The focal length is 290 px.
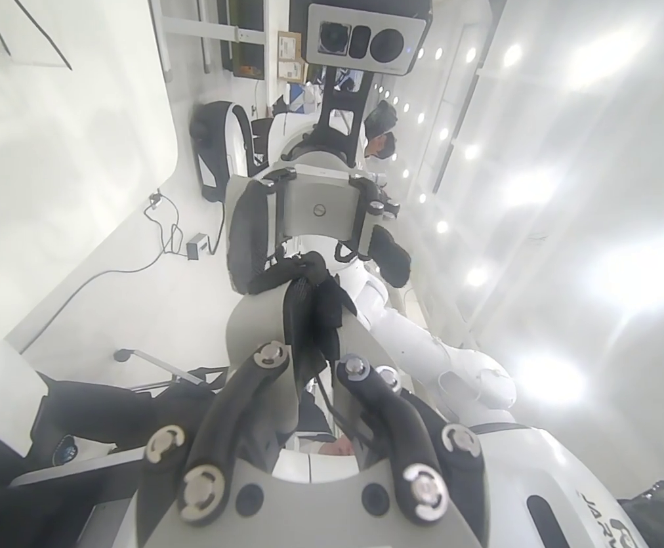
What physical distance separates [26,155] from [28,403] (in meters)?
0.616

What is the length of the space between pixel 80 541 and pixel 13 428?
261mm

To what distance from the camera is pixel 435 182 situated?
5.728m

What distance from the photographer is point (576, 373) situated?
11.171ft

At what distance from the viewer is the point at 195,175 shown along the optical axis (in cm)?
216.8

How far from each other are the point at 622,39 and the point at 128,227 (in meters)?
4.945

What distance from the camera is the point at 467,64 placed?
16.819 ft

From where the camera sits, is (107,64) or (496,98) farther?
(496,98)

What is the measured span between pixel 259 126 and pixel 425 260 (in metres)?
4.047

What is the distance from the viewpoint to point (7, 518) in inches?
15.99

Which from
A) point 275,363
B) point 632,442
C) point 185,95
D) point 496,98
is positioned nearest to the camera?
point 275,363

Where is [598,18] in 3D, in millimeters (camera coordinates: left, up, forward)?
(-2909, 2774, 3522)

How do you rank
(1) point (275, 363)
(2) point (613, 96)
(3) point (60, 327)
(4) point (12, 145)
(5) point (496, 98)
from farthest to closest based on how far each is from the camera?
(5) point (496, 98)
(2) point (613, 96)
(3) point (60, 327)
(4) point (12, 145)
(1) point (275, 363)

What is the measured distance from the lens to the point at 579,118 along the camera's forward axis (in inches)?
143.37

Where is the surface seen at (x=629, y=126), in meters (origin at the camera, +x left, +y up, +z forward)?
(-3.033, 1.489, 3.232)

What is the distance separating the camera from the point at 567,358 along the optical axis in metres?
3.522

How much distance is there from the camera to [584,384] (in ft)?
10.868

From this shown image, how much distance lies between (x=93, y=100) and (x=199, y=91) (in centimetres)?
233.4

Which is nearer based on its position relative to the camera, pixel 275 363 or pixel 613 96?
pixel 275 363

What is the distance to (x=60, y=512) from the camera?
439 mm

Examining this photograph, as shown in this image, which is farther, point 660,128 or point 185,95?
point 660,128

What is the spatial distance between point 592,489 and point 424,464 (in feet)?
1.542

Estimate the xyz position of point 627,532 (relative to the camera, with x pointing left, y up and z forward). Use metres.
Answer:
(-0.327, -0.288, 0.321)
